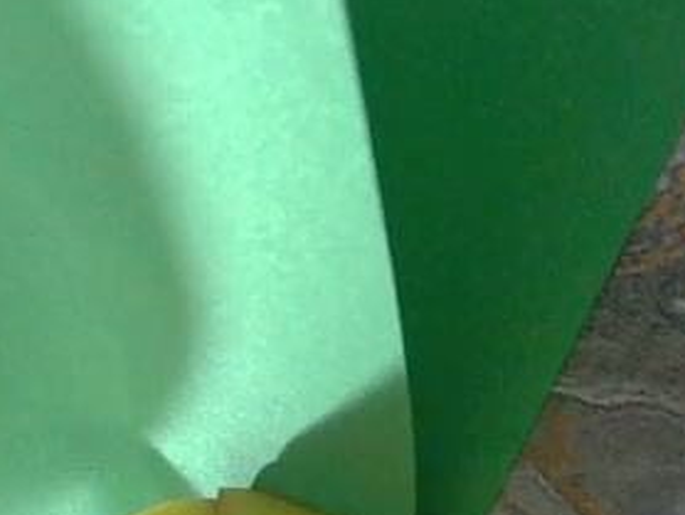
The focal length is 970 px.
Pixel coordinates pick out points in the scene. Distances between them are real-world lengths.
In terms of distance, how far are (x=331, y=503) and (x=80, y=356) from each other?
0.108 feet

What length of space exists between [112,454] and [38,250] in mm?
23

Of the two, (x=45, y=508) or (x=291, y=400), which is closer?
(x=291, y=400)

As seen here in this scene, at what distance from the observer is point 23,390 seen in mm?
110

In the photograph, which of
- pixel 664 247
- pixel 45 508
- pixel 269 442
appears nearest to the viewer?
pixel 664 247

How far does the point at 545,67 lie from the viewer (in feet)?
0.21

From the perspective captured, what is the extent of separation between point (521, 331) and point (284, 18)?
0.097 feet

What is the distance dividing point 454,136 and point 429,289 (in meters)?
0.01

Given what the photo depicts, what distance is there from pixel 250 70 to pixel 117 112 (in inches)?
0.62

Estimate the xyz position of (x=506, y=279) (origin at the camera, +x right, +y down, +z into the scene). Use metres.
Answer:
(0.011, 0.001, 0.071)

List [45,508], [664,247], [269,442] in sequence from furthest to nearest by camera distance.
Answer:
[45,508]
[269,442]
[664,247]

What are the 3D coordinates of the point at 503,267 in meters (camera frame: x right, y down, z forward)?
(0.011, 0.001, 0.071)

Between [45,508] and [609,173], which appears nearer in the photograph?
[609,173]

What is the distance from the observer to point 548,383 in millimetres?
73

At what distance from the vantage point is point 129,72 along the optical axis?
0.277 ft

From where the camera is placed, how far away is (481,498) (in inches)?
3.09

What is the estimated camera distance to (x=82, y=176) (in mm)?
92

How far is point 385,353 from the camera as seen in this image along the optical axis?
7.8 centimetres

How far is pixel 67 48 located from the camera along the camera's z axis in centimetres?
8.9

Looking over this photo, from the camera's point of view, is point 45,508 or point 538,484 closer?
point 538,484

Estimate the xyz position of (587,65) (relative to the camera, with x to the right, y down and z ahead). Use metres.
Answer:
(0.016, -0.013, 0.064)

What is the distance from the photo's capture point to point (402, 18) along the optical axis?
2.74 inches
